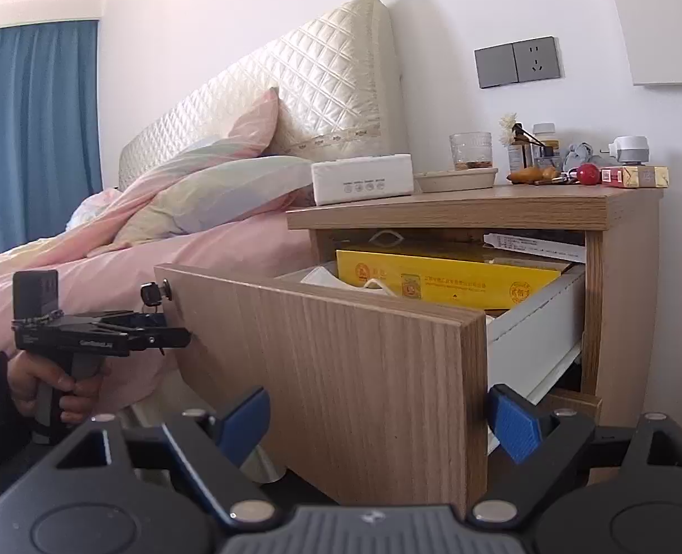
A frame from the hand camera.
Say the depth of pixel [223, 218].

68.6 cm, roughly.

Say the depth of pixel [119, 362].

45.8 cm, roughly.

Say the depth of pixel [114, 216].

64.4 cm, roughly.

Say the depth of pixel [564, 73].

62.8 cm, roughly.

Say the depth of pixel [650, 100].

52.6 cm, roughly.

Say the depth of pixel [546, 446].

7.1 cm, roughly.

